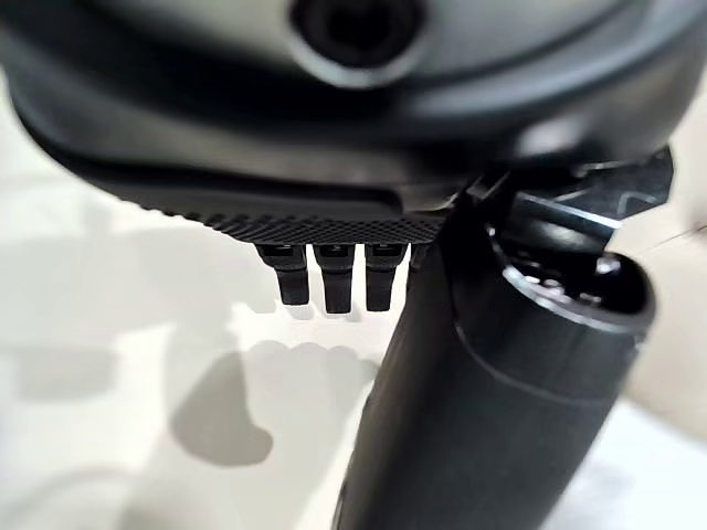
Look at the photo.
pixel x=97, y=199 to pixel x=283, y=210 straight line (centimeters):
18.1
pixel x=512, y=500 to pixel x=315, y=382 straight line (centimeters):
15.8
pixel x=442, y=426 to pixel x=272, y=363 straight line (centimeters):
15.6
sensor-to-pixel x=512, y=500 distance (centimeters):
6.5
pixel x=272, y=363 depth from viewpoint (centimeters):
20.0
